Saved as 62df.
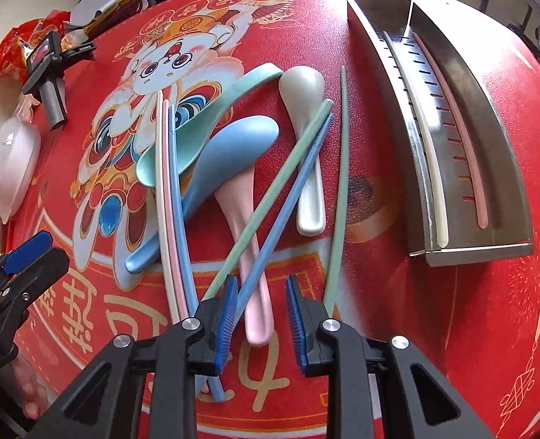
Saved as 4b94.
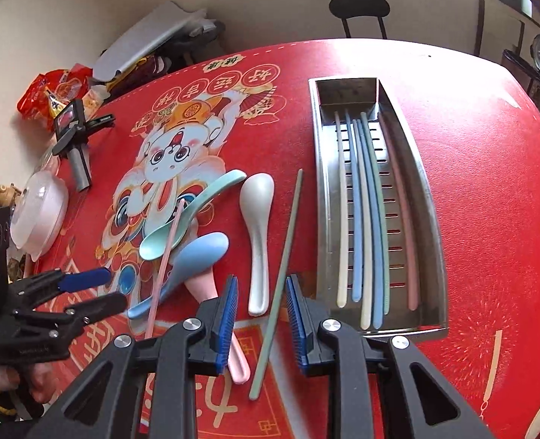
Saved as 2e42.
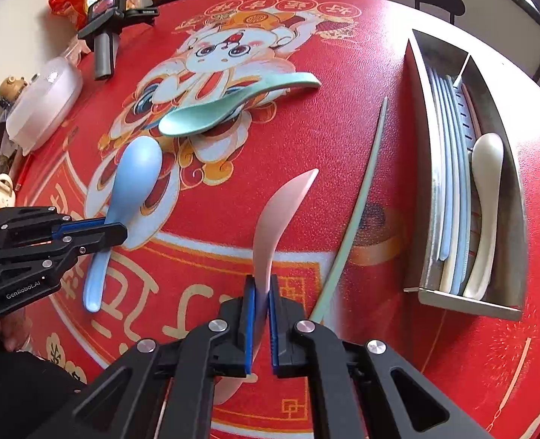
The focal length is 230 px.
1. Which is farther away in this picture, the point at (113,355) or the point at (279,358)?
I'd go with the point at (113,355).
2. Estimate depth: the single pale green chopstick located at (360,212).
Estimated at 0.144 m.
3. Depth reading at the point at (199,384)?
0.051 m, roughly.
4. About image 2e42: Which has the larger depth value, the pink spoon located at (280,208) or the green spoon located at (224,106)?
The green spoon sits farther back.
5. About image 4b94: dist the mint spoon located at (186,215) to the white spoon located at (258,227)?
About 0.084 m apart.
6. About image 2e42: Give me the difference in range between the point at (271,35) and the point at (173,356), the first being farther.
Depth difference is 0.165 m.
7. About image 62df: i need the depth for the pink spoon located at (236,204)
It's about 0.142 m away.
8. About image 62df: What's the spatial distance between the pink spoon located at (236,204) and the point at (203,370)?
Roughly 0.100 m in a straight line.
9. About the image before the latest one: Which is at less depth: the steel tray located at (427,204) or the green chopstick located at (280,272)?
I'd say the steel tray.
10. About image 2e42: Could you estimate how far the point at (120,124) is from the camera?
I'd estimate 0.222 m.
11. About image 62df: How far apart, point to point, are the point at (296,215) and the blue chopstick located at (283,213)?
Estimated: 0.008 m.
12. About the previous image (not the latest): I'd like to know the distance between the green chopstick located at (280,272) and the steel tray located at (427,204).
They're about 0.138 m apart.
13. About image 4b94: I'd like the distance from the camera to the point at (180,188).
That's 0.286 m.
